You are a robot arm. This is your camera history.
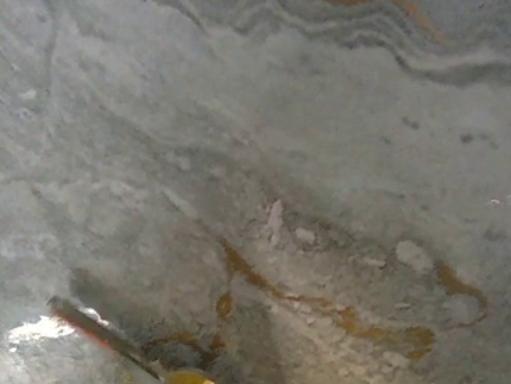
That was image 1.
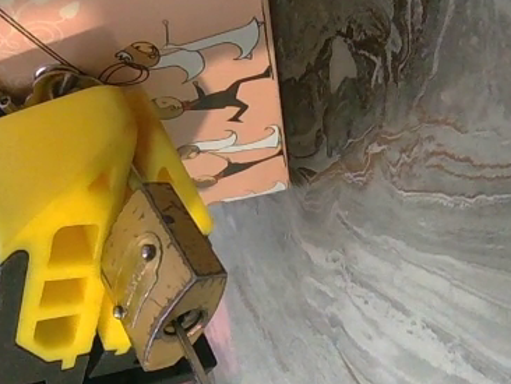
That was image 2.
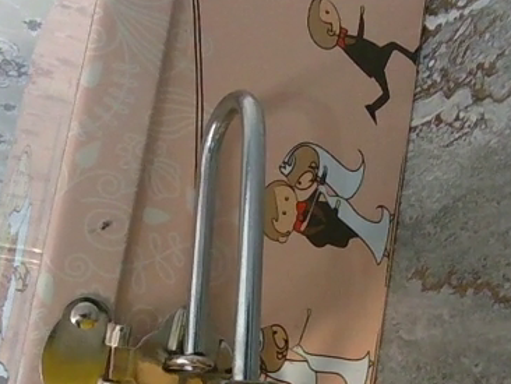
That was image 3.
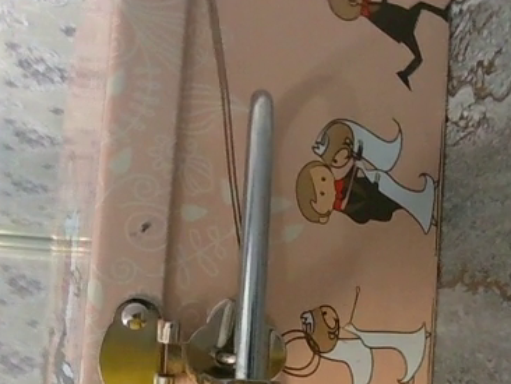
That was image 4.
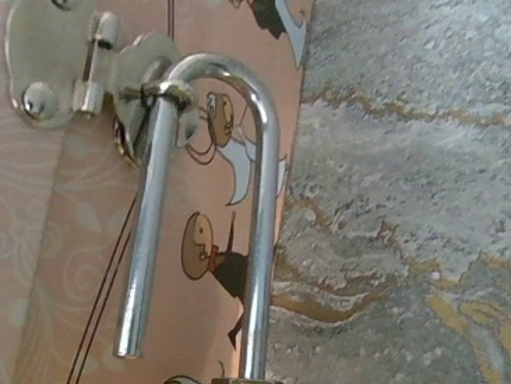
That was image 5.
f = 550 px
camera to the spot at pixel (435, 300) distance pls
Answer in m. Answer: About 0.113 m.
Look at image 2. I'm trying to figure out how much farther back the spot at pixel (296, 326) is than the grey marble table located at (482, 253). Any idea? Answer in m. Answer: About 0.136 m.
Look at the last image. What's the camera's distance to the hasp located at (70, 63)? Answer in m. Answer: About 0.075 m.
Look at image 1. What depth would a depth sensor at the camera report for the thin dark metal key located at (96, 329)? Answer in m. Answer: About 0.086 m.
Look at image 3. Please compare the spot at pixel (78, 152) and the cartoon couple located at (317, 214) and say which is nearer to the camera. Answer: The spot at pixel (78, 152).
